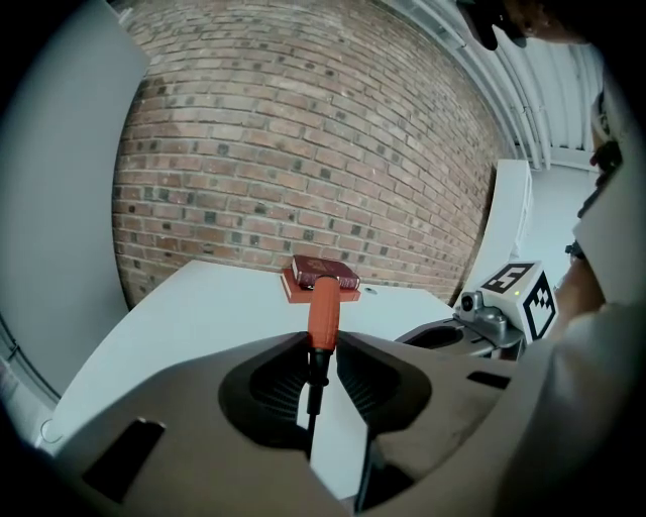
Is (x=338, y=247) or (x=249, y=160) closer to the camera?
(x=249, y=160)

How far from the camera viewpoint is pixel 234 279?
46.0cm

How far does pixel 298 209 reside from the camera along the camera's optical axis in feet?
1.757

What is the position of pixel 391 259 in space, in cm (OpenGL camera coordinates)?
(34.7, -0.3, -73.3)

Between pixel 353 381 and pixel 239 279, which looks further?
pixel 239 279

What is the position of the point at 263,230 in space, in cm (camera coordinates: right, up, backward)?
(-21.3, 10.1, -52.8)

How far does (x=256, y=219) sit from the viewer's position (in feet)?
1.668

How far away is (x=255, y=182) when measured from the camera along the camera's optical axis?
18.26 inches

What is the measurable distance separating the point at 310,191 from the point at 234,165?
0.915 ft

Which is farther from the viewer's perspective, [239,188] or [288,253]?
[288,253]

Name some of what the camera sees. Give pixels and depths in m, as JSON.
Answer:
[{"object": "screwdriver", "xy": [323, 320], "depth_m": 0.107}]

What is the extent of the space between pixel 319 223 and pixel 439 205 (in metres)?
0.705

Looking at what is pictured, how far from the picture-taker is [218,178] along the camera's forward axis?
1.384 feet

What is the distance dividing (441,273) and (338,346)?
116.0cm

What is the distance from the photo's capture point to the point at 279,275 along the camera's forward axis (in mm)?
578

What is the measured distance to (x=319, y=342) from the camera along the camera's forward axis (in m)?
0.100

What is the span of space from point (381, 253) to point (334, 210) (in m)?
0.314

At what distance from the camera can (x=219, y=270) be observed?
1.578 ft
